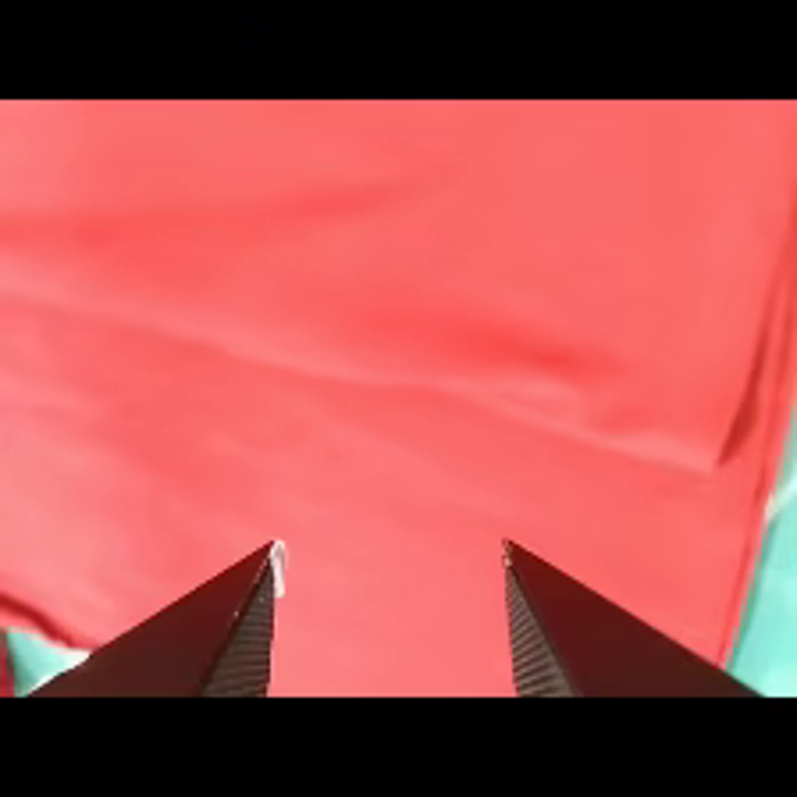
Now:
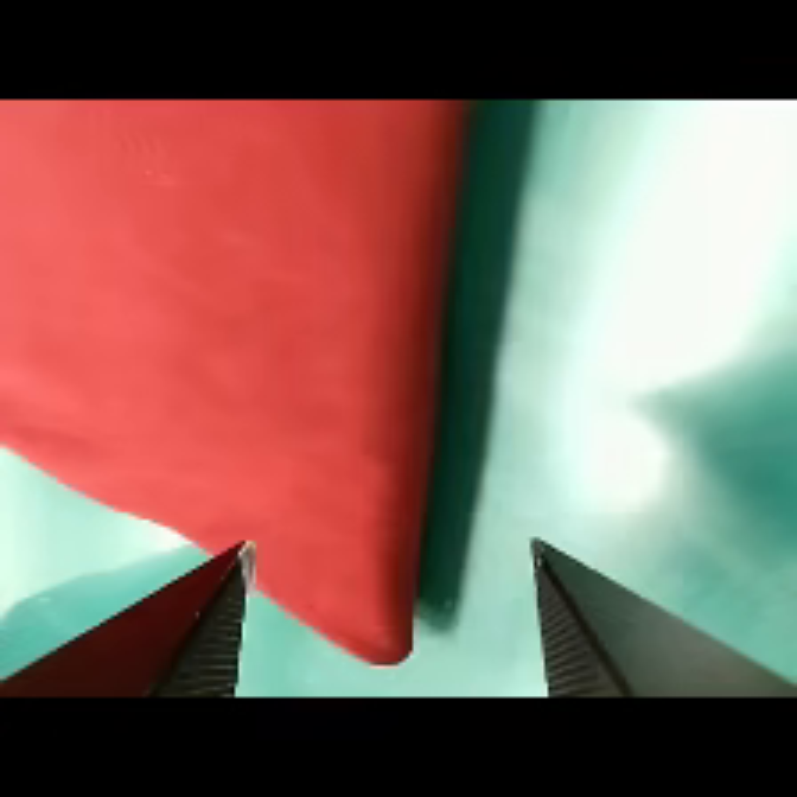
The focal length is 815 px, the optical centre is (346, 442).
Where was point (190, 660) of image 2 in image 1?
on the gripper
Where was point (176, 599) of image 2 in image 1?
on the gripper
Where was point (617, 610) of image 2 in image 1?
on the gripper
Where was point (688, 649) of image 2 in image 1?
on the gripper
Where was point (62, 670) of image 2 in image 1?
on the gripper
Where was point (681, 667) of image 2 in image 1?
on the gripper
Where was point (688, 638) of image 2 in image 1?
on the gripper
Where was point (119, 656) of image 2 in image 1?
on the gripper
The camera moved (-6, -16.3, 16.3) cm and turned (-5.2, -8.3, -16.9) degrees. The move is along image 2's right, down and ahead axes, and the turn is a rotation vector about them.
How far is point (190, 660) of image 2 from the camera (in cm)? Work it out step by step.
Same point in image 1: it moves with the camera, so can't triangulate
Estimated depth ≈ 13.0 cm
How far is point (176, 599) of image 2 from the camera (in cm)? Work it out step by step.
Same point in image 1: it moves with the camera, so can't triangulate
Estimated depth ≈ 13.6 cm
